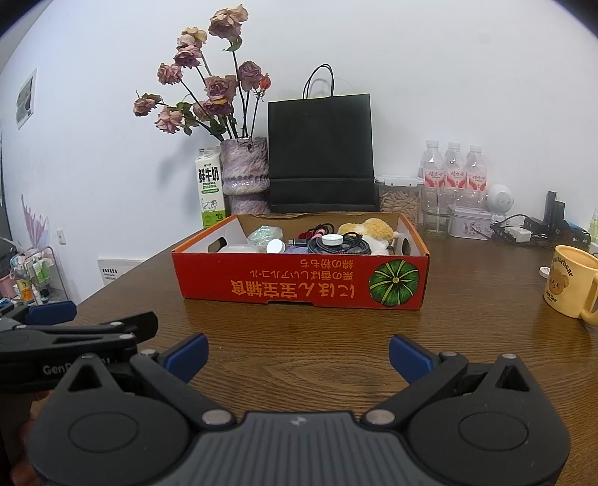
The surface at x=464, y=79 has a depth from the camera of fifty-two centimetres.
The distance of the red cardboard box at x=299, y=286 from the surface at x=464, y=79 is about seventy-two centimetres.
In this image, the depth of the red cardboard box at x=299, y=286 is roughly thirty-three centimetres.
The actual distance between the surface at x=240, y=154 and the surface at x=237, y=56 is close to thirty-six centimetres.
